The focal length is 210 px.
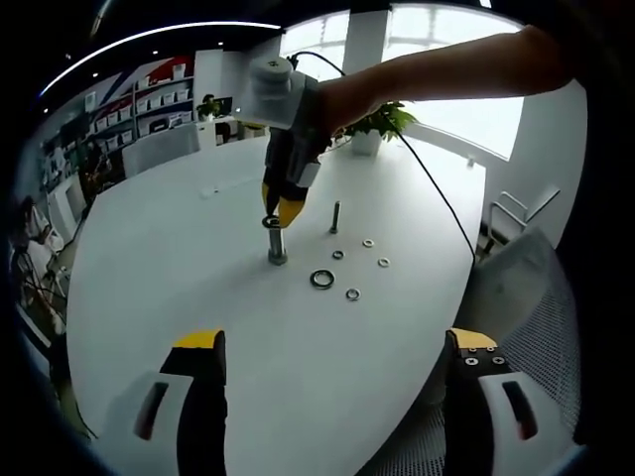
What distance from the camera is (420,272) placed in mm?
316

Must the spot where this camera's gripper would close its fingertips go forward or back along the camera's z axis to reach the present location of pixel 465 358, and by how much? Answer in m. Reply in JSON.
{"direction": "back", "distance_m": 0.045}

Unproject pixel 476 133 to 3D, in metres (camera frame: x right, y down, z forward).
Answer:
(1.659, -1.229, 1.681)

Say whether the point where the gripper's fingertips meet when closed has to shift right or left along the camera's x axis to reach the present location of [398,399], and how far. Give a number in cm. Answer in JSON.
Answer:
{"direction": "right", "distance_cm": 6.8}

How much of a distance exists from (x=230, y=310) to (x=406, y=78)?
0.34 meters

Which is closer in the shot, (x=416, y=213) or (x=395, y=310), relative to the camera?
(x=395, y=310)

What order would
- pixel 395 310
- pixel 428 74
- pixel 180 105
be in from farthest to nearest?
pixel 180 105, pixel 395 310, pixel 428 74

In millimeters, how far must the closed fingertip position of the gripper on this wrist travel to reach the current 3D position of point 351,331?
123

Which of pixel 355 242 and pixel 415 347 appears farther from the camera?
pixel 355 242

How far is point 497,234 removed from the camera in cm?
107.5

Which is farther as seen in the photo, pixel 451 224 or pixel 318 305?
pixel 451 224

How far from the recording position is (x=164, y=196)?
1.503 ft

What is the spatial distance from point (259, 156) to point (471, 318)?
2.753 feet

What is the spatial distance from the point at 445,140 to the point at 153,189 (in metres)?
2.58

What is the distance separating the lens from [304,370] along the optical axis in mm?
186

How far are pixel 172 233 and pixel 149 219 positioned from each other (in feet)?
0.41

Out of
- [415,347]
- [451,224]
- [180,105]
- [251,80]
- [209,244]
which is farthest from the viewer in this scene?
[180,105]

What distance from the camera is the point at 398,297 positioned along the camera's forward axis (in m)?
0.27

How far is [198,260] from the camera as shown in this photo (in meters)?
0.29

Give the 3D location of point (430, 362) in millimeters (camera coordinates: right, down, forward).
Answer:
(118, 140, 195)

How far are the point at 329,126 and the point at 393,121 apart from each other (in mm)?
727

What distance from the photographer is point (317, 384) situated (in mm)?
175

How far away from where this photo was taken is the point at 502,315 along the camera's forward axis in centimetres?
21.1

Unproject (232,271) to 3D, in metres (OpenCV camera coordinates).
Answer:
(-0.141, 0.041, 0.283)

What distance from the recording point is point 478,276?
1.021ft

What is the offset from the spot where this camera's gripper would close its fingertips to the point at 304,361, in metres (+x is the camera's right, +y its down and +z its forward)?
(-0.029, 0.066, 0.079)

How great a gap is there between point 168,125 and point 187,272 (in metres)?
3.84
